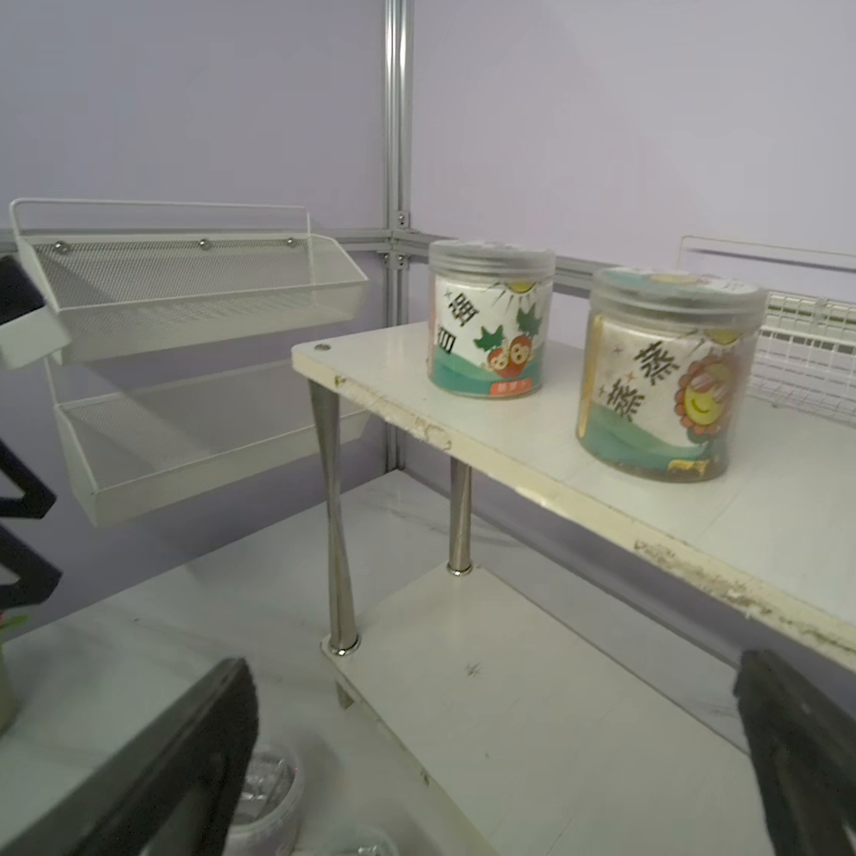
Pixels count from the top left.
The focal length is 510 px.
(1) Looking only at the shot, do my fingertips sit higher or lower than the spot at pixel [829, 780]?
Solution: The fingertips are higher in the shot.
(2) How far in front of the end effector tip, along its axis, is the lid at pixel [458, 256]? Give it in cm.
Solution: Roughly 24.5 centimeters.
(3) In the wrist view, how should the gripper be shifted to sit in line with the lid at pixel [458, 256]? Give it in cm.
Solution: Move the gripper 2.3 centimeters left and 1.8 centimeters up.
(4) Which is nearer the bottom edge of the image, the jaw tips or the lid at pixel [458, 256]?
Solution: The jaw tips are closer to the bottom edge than the lid at pixel [458, 256].
